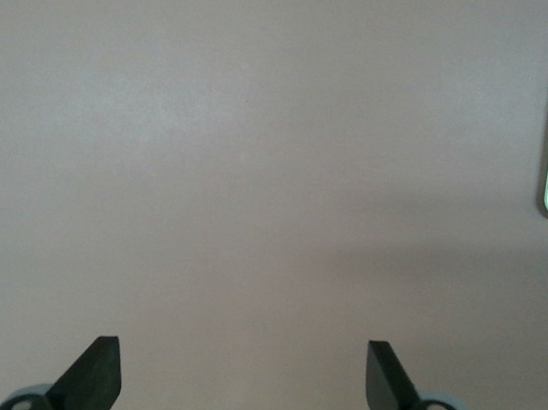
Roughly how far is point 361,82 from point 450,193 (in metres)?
0.211

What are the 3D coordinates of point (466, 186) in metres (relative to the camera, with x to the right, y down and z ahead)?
(0.285, -0.028, 0.621)

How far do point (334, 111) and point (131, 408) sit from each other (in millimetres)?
579

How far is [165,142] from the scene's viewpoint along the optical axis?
62.6 centimetres

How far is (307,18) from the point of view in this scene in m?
0.596

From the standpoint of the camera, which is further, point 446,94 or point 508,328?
point 508,328

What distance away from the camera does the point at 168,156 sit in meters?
0.629

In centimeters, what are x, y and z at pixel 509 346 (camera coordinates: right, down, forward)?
(36.7, 22.2, 65.1)

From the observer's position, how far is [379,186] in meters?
0.625

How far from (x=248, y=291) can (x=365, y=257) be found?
18.9 centimetres

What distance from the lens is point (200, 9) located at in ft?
1.964

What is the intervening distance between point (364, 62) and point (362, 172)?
15.8cm

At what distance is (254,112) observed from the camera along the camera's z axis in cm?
61.7

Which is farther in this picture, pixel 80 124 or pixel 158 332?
pixel 158 332

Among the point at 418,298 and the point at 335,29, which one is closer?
the point at 335,29

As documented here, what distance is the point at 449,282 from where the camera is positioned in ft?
2.103

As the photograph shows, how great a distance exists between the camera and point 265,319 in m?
0.658

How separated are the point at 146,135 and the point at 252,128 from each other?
15.9cm

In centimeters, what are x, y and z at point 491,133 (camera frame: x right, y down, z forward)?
(31.6, -10.5, 61.0)

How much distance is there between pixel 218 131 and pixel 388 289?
0.353 metres

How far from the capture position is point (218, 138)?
62.3cm
